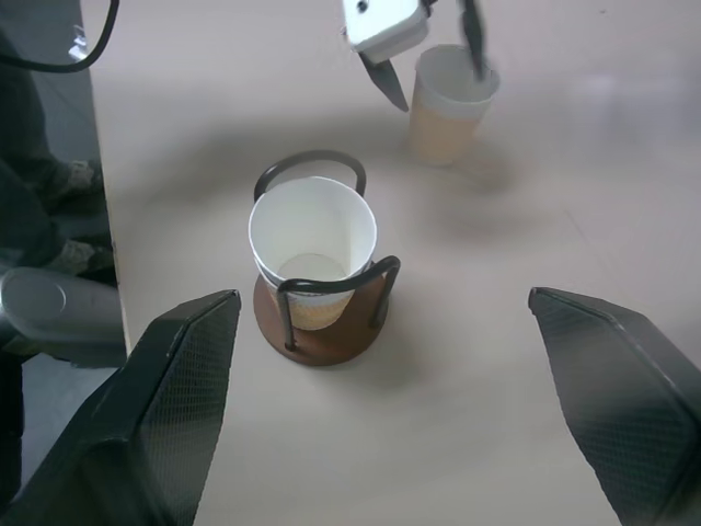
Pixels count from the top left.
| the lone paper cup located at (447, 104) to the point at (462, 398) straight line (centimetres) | 22 |
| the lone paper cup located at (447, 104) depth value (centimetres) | 34 |
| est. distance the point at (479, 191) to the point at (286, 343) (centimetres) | 23 |
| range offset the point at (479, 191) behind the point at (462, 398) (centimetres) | 8 |
